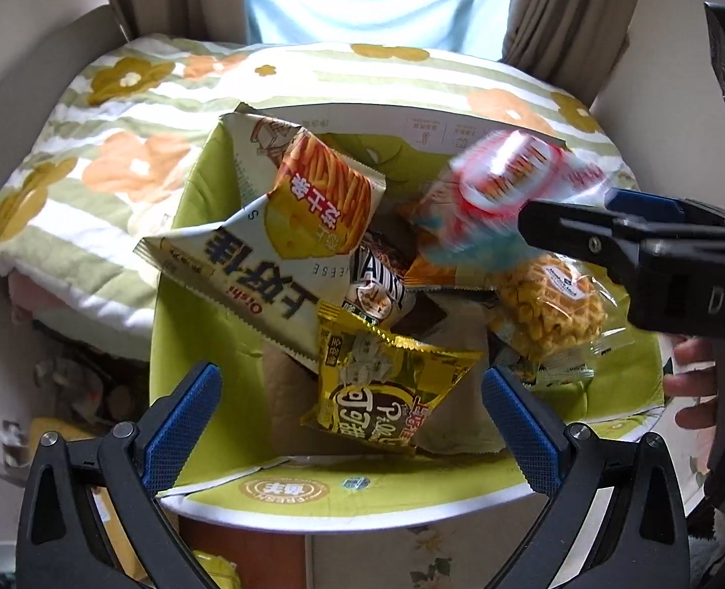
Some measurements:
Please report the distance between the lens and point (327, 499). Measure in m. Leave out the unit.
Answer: 0.124
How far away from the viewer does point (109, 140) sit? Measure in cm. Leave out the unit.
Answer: 44.9
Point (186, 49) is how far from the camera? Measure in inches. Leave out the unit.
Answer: 26.4
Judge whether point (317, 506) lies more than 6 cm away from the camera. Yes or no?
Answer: yes
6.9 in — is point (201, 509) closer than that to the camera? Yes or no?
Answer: yes
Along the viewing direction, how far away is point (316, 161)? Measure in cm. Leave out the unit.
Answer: 13.8
